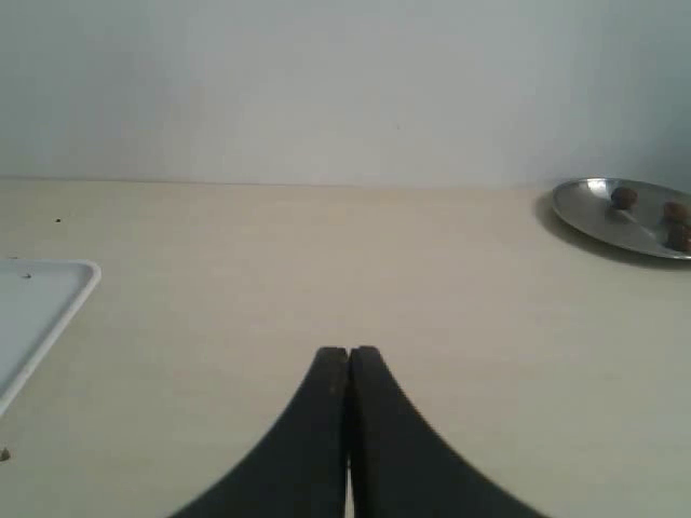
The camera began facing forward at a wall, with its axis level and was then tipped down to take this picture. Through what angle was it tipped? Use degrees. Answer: 32
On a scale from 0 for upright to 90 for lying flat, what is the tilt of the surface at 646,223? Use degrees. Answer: 81
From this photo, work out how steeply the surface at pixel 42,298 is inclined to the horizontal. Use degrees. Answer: 1
